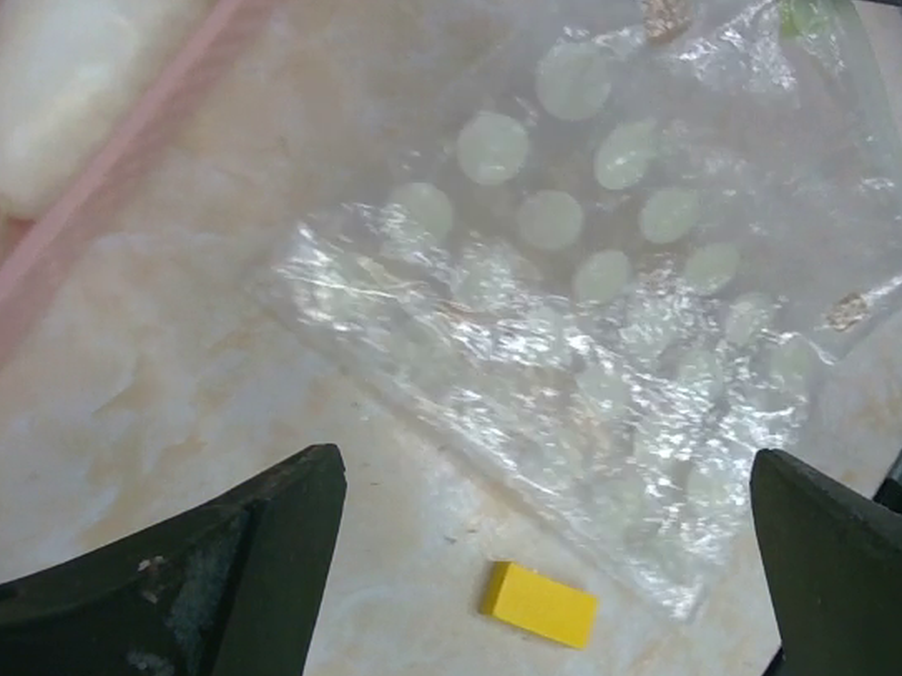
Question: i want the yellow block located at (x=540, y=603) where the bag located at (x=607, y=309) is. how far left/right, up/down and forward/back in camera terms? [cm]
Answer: right by 3.5 centimeters, then up by 13.7 centimeters, then forward by 6.5 centimeters

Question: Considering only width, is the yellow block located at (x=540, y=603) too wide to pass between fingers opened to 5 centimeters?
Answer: nope

